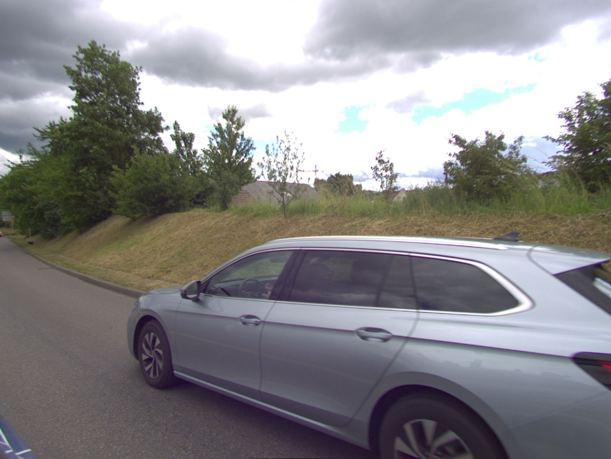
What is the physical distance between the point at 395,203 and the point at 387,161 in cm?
165

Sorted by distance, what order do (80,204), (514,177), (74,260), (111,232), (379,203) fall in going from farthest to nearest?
(80,204)
(111,232)
(74,260)
(379,203)
(514,177)

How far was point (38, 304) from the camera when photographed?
8157 mm

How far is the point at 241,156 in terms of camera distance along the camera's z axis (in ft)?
60.6

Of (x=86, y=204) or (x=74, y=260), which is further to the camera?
(x=86, y=204)

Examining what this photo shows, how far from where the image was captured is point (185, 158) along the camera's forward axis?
26608 mm

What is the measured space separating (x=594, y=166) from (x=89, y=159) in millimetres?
29027

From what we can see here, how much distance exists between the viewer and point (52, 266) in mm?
16448

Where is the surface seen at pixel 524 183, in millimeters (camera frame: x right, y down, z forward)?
(4696, -954, 8338)

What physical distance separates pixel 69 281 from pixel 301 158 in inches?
331

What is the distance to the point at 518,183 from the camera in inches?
322

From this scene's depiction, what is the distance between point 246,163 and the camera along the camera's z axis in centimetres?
1904

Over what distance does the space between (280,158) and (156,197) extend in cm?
1085

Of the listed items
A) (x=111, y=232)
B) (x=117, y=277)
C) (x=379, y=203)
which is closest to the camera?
(x=379, y=203)

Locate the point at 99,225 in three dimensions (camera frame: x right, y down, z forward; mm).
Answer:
(-14507, -299, 26372)

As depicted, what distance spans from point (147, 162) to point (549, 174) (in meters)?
18.7

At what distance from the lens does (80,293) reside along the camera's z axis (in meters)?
9.73

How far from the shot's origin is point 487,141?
8785 mm

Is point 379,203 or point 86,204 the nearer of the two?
point 379,203

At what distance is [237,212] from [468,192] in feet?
29.0

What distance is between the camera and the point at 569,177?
886 cm

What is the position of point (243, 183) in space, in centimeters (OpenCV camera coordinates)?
(-301, -215, 1833)
